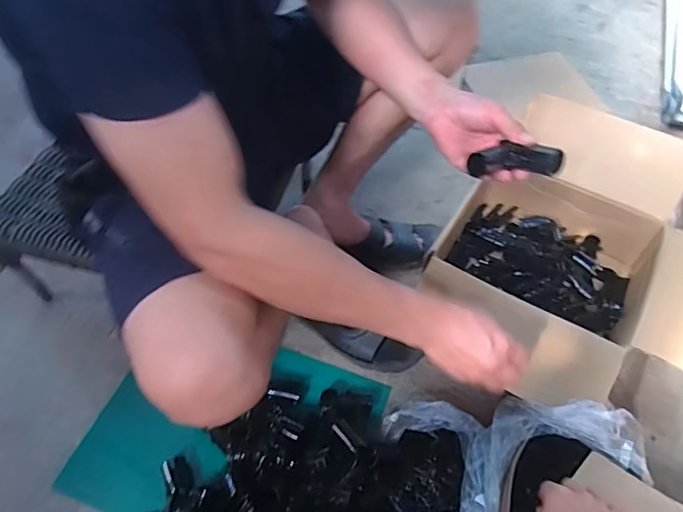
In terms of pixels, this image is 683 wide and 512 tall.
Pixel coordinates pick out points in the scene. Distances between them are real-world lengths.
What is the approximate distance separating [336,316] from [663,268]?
1.871 ft

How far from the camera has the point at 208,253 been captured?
0.48 metres

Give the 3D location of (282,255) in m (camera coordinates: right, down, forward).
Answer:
(-0.056, 0.000, 0.487)

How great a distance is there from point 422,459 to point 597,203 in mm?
537

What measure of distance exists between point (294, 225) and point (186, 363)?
0.523 feet

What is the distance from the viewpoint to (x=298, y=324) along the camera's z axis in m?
0.87

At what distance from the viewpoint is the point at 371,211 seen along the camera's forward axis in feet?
3.40

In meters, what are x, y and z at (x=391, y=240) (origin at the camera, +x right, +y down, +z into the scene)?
(0.090, -0.028, 0.930)

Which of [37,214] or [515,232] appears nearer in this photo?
[37,214]

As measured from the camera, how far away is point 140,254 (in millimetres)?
530

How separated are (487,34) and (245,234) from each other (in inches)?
49.85

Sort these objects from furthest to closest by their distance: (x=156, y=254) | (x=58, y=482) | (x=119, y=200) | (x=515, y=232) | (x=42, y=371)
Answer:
(x=515, y=232) → (x=42, y=371) → (x=58, y=482) → (x=119, y=200) → (x=156, y=254)

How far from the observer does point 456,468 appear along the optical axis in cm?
73.8

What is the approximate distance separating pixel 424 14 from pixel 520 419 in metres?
0.59

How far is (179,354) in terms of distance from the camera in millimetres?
464

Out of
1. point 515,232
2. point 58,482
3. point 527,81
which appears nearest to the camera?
point 58,482

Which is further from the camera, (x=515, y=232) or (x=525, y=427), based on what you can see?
(x=515, y=232)

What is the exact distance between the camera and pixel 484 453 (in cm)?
71.5

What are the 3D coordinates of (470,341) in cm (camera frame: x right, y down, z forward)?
(14.3, 9.5, 57.0)

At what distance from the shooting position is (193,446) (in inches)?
30.52

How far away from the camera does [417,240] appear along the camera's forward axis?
3.142 feet

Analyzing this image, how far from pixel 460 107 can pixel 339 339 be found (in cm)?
40.1

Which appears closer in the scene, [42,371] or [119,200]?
[119,200]
